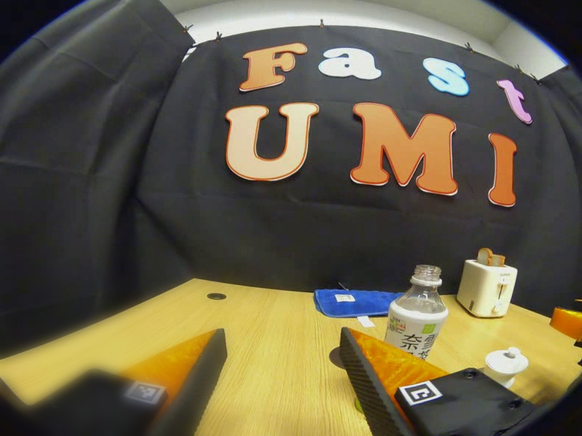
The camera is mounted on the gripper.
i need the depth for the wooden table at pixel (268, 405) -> 20.4 cm
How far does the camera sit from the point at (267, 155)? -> 81.0 cm
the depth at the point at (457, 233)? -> 71.8 cm
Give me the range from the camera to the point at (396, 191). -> 74.4 cm
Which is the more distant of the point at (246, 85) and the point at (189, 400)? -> the point at (246, 85)
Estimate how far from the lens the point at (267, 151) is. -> 81.1 cm
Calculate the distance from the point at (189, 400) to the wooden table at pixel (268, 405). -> 23.0 cm
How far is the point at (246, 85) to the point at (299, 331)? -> 103.9 cm
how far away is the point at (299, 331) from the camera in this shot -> 45.1 cm
